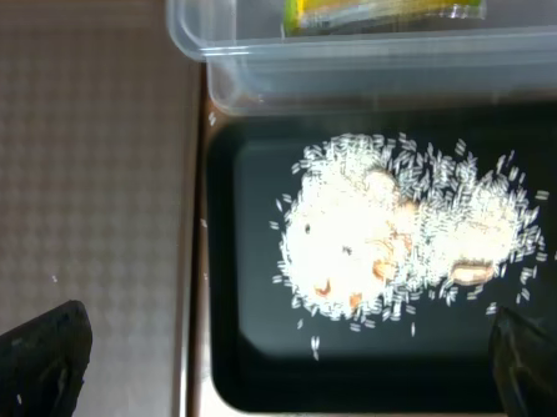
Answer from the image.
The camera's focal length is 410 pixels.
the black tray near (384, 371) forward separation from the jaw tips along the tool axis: 13 cm
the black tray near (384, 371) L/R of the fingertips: right
